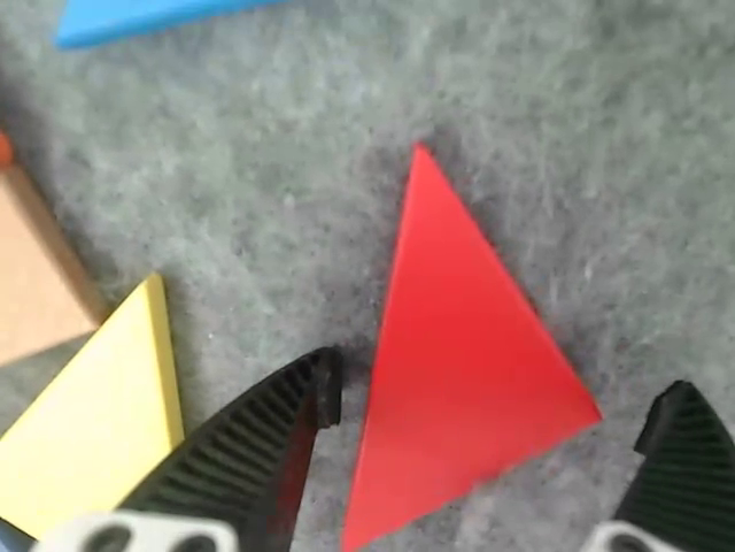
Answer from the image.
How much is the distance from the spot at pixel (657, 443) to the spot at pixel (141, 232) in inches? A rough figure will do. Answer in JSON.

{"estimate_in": 4}

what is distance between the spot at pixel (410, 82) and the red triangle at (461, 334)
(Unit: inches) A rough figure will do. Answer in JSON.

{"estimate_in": 2}

